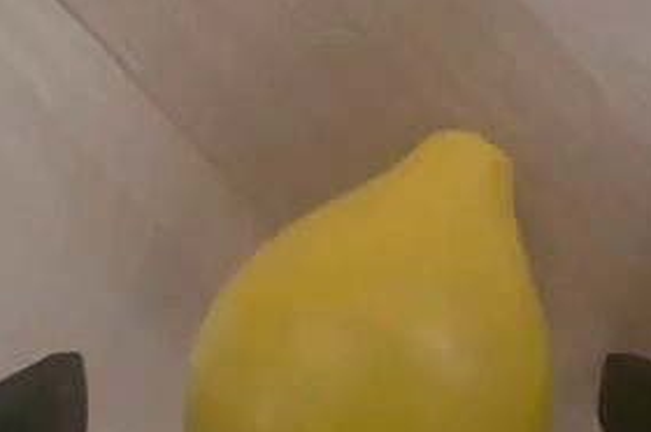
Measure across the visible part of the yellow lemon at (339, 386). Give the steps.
Physical span: about 4.5 cm
Edge pixels: (184, 426), (550, 334)
Apparent span = sqrt((550 - 184)^2 + (426 - 334)^2) = 377 px
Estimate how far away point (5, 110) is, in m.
0.11
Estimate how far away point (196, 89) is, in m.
0.11
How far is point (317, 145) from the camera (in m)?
0.11
